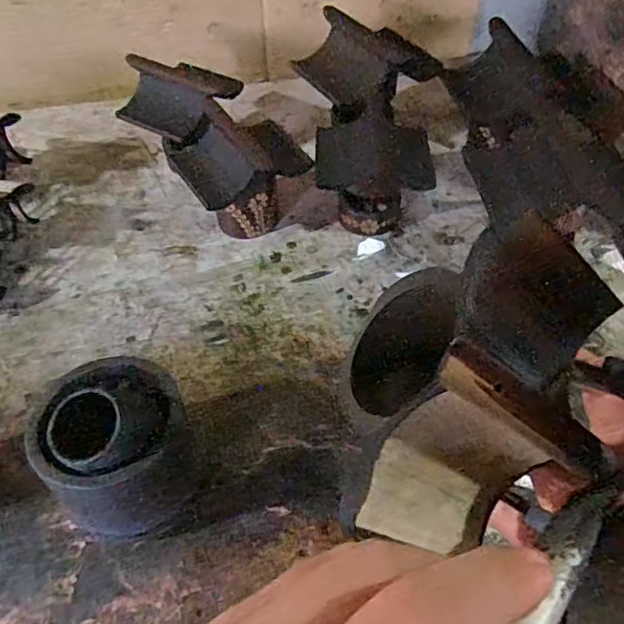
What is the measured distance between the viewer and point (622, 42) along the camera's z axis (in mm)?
661

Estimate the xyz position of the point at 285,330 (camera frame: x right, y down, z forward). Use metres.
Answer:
(-0.027, 0.019, 0.559)

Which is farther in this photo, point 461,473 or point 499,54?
point 499,54

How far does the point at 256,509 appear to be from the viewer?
45.1cm

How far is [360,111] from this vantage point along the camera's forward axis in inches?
25.98

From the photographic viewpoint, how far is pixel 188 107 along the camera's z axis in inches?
24.08

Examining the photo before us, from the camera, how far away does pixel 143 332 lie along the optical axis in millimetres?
561

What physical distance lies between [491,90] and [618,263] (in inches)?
9.60

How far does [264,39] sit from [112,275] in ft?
1.406

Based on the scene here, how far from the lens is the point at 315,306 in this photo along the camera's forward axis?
576 mm

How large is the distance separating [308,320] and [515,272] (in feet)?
1.050

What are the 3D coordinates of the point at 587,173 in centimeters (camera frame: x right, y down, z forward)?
(31.2, -15.7, 62.8)

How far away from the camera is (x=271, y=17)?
0.775 meters

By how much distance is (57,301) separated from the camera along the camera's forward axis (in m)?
0.580

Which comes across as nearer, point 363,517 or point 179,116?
point 363,517

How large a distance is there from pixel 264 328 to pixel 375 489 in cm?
36.7

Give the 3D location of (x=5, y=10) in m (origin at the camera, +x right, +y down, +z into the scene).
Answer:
(-0.402, -0.396, 0.730)

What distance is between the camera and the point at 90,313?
1.881 ft

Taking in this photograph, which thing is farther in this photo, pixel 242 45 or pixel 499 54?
pixel 242 45

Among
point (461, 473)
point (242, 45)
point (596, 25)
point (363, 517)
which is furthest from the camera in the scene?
point (242, 45)

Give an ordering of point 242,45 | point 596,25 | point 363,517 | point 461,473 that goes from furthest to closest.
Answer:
point 242,45, point 596,25, point 461,473, point 363,517

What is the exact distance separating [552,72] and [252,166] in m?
0.355

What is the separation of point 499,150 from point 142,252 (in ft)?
1.399
